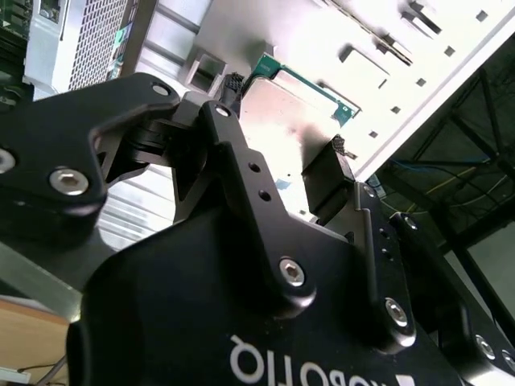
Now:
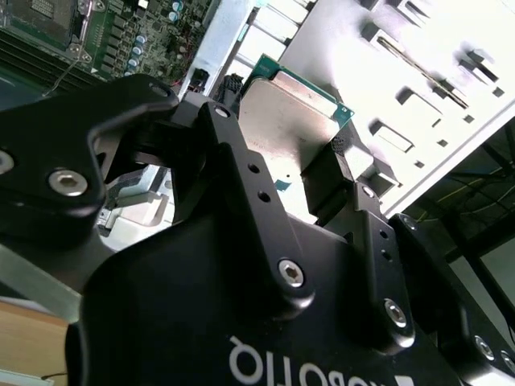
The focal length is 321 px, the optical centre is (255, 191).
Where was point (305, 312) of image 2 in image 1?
on the gripper
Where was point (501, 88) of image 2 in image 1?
[452, 46]
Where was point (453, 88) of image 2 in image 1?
[394, 41]
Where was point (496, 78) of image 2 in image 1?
[439, 30]
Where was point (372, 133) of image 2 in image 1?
hidden
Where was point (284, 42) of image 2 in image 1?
out of view
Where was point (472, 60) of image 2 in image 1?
[414, 11]
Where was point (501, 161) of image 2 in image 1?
[488, 150]
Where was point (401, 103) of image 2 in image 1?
[343, 61]
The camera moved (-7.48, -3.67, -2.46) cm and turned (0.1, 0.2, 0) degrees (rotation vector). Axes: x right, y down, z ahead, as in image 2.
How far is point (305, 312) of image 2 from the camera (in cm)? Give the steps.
In image 1: it moves with the camera, so can't triangulate
Estimated depth: about 7.2 cm
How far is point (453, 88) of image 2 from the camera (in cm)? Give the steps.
In image 1: (394, 41)
Lens distortion: small
With the camera's turn undone = (394, 41) rotated by (-0.1, -0.2, 0) degrees = (393, 42)
Parallax in x = 393 - 453 = -60 px
Pixels from centre = 393 - 255 = 138 px
Depth = (focal length * move right - pixels from centre * move ahead) / parallax = (321 * (-7.48) - 138 * (-2.46)) / (-60) = (-2401.08 - (-339.48)) / (-60) = -2061.6 / (-60) = 34.4 cm
